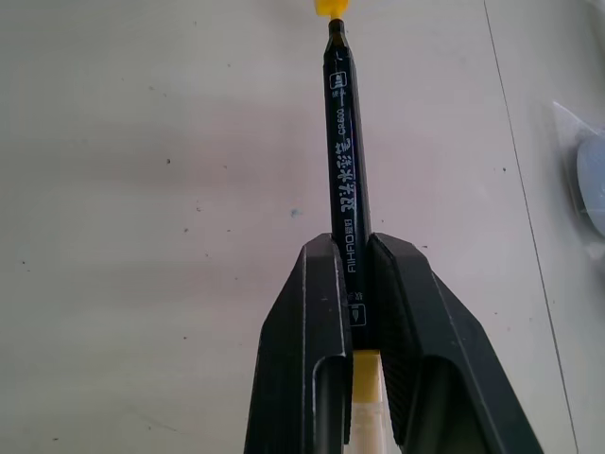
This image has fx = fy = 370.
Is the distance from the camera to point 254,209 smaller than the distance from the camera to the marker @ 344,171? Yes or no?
No.
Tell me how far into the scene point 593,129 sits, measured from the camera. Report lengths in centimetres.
36.2 centimetres.
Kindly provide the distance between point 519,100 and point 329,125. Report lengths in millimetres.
282 millimetres.
